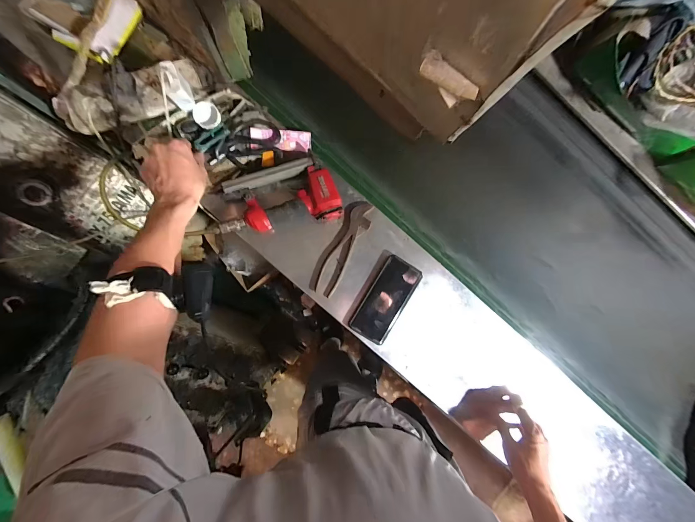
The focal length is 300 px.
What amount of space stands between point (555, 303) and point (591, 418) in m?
0.252

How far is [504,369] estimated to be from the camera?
65.4cm

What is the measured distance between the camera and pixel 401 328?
24.54 inches

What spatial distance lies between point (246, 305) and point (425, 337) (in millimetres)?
952

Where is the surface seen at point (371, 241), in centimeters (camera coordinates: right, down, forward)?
(4.8, -3.9, 61.1)

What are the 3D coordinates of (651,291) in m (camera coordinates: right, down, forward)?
(0.765, 0.077, 0.758)

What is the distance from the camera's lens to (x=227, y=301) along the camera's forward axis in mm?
1314

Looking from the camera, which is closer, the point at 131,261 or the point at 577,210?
the point at 131,261

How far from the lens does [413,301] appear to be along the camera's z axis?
628 mm

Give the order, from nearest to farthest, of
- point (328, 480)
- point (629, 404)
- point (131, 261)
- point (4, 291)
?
1. point (328, 480)
2. point (131, 261)
3. point (4, 291)
4. point (629, 404)

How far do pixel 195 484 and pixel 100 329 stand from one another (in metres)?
0.176

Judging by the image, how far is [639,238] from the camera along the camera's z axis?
2.425 ft

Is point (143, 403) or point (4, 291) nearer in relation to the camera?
point (143, 403)

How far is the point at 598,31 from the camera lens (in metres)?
0.606

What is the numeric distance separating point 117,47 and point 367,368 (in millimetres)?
1282

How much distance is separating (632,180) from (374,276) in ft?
2.186

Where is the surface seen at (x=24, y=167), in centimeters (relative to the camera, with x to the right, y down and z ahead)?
(-64.2, -18.7, 59.9)

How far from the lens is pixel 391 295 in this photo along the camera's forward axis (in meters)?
0.608

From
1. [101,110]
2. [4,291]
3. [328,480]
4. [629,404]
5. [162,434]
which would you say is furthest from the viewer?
[629,404]

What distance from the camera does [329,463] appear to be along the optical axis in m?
0.337

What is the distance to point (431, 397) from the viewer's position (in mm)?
610

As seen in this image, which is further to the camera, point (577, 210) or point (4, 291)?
point (577, 210)

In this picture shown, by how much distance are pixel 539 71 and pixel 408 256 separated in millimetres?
538
